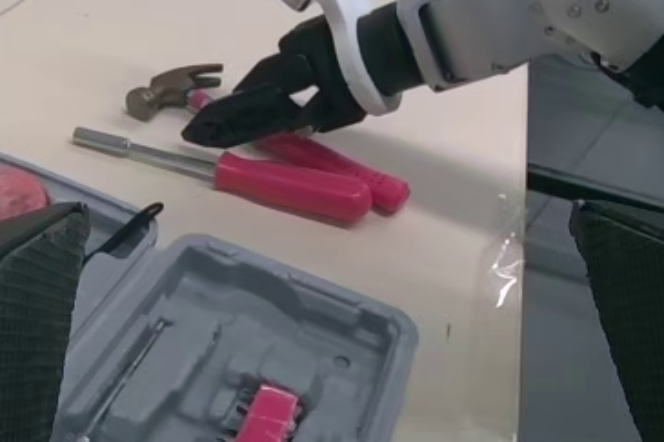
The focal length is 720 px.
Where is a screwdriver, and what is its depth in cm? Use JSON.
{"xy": [341, 197], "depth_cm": 38.3}
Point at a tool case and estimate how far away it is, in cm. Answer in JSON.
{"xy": [251, 322], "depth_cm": 31.4}
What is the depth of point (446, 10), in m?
0.36
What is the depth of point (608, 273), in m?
0.09
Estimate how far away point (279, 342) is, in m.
0.30
